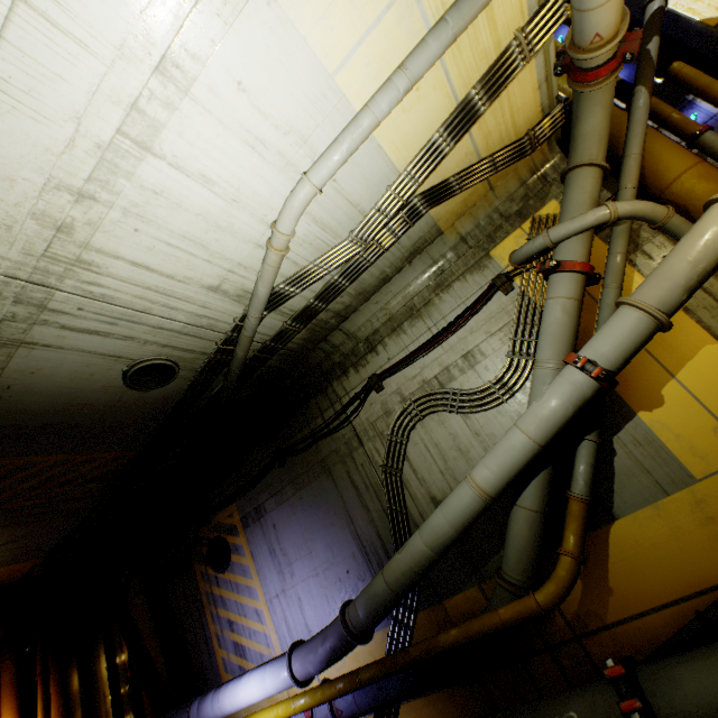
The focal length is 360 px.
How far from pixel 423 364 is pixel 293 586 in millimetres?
5453

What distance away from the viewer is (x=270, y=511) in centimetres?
827

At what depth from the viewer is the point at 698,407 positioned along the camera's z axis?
474 centimetres

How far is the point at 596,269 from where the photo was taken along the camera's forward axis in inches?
221

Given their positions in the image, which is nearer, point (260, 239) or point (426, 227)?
point (260, 239)

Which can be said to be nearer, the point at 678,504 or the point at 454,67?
the point at 454,67

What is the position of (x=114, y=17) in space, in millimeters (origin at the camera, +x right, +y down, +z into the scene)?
(-1833, -2567, 2697)

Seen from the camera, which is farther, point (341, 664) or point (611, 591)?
point (341, 664)

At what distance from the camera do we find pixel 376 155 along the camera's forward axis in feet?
15.4

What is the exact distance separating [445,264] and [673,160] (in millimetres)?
3482

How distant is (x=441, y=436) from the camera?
6.47 meters

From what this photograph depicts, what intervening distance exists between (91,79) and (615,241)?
6339mm

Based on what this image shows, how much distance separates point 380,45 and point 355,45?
0.30 m

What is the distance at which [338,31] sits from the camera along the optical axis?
3.41 metres

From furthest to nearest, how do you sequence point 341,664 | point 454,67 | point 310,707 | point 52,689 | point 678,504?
point 52,689 → point 341,664 → point 310,707 → point 678,504 → point 454,67

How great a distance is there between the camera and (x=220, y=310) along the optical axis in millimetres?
5617

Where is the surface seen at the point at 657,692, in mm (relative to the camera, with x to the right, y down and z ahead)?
(3076, 3434, 3693)

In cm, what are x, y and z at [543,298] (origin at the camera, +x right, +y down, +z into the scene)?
(302, -98, 588)

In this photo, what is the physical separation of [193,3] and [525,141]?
15.7 ft

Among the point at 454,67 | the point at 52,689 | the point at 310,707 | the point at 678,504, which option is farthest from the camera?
the point at 52,689

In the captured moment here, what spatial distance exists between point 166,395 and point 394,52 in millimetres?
6327

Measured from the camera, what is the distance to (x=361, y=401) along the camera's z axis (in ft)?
24.1

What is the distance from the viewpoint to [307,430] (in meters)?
8.08
